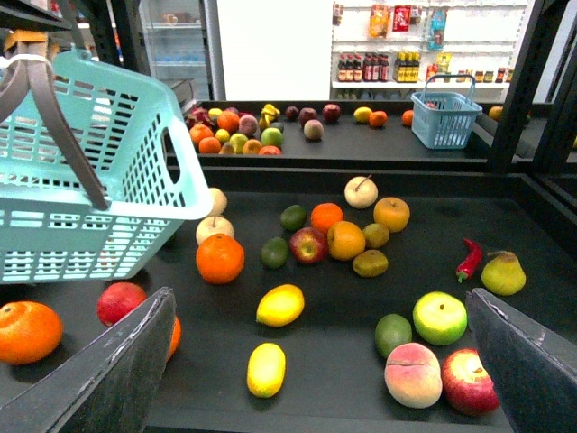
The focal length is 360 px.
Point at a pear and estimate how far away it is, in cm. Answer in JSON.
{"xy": [502, 272], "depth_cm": 66.3}
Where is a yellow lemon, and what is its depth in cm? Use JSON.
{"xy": [282, 305], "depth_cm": 60.6}
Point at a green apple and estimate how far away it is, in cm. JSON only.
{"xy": [440, 317], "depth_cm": 56.9}
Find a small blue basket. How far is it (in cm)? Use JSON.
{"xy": [445, 116], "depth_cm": 131.1}
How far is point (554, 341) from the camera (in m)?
0.075
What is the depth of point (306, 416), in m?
0.464
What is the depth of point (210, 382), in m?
0.538
